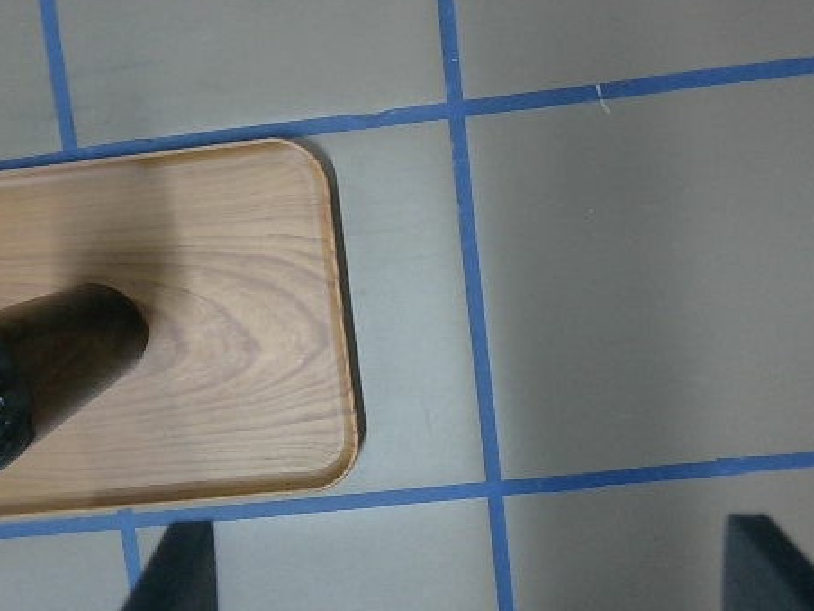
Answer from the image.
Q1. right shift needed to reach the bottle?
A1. No.

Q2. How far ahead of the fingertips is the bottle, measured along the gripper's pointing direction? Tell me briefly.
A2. Roughly 220 millimeters.

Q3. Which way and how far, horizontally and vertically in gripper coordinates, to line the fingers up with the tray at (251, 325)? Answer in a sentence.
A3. Move the gripper 107 millimeters to the left and 36 millimeters down.

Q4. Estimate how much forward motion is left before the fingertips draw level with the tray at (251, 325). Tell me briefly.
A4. Around 365 millimeters forward.

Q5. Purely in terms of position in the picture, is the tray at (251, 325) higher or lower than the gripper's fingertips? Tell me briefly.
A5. The tray at (251, 325) is higher in the picture.

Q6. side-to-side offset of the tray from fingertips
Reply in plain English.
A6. 107 millimeters to the left to line up with the tray.

